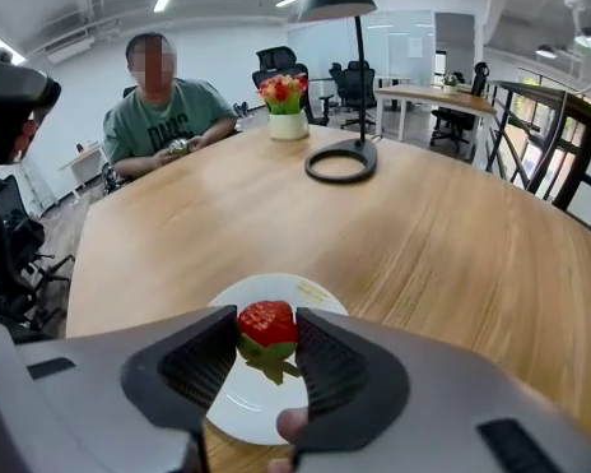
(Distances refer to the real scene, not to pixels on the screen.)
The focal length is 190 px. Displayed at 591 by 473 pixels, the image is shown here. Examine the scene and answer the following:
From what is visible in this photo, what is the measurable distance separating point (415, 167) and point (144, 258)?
54.0cm

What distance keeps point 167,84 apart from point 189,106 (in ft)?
0.46

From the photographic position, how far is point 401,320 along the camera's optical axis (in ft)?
0.56

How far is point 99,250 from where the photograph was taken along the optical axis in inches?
10.37

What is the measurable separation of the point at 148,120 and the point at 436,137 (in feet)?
10.18

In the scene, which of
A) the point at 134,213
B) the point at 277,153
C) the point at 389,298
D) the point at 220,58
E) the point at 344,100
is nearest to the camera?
the point at 389,298

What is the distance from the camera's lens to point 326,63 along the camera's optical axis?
402.5 cm

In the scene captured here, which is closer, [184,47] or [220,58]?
[184,47]

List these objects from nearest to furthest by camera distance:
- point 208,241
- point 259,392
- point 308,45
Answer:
point 259,392 → point 208,241 → point 308,45

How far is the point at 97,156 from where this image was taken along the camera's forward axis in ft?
8.42

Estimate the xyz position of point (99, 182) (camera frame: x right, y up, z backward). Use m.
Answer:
(-4.029, 1.026, -2.671)

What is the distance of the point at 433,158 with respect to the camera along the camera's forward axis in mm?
390

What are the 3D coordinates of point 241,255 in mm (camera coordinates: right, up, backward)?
(-70, -26, -243)

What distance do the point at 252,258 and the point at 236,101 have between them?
5.84 metres

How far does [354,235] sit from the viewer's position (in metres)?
0.25

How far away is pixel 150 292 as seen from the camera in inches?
8.05

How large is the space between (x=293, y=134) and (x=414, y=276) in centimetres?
48.9

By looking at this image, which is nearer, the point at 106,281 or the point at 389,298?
the point at 389,298

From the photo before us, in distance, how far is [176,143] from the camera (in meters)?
0.61

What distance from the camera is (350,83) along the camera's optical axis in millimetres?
2538

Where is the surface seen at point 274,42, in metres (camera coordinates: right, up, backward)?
(-0.430, 5.736, -4.052)

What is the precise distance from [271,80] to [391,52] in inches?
201.40
